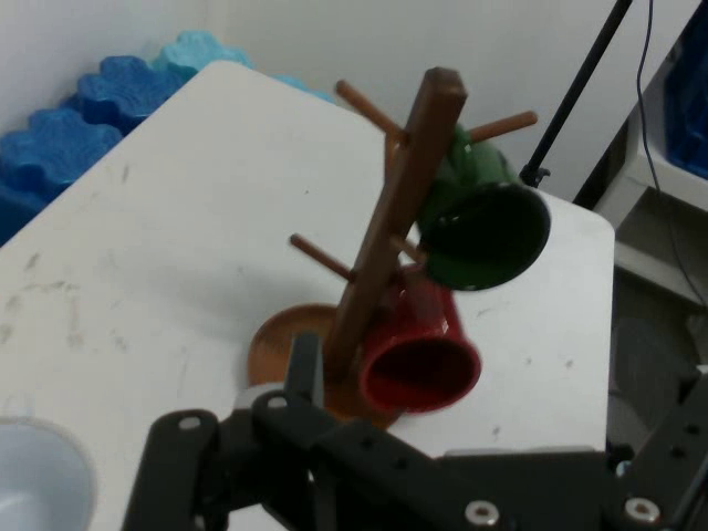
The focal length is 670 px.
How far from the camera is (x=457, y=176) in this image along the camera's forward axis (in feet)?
1.43

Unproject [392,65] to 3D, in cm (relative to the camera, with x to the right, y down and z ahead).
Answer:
(7.0, -37.3, 125.7)

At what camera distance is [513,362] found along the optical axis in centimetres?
68.3

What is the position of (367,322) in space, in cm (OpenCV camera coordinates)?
(1.0, 4.6, 53.4)

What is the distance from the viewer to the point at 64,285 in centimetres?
60.2

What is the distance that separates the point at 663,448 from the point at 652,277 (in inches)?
54.63

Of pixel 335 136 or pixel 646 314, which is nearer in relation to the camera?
pixel 335 136

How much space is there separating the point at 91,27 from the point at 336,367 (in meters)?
0.59

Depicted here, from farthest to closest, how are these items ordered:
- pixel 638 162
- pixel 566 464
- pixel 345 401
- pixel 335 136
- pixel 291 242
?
pixel 638 162 > pixel 335 136 > pixel 345 401 > pixel 291 242 > pixel 566 464

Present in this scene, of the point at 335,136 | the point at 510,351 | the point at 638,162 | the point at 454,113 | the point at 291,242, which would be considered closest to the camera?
the point at 454,113

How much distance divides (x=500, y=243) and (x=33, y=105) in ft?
2.00

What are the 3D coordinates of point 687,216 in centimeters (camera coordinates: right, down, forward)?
(77.2, -11.2, 156.8)

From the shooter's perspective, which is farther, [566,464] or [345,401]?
[345,401]

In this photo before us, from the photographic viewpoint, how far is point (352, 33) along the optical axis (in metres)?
1.23

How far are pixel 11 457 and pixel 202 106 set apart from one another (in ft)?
1.69

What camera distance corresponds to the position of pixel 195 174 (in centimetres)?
74.3

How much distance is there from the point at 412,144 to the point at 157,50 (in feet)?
2.51

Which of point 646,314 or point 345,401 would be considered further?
point 646,314

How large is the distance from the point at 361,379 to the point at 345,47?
87.9cm

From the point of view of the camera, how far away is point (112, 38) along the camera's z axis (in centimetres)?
92.5

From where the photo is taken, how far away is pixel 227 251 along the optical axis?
679 millimetres

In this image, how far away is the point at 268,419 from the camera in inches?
5.17

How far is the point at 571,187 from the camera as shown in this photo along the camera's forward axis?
132.4cm
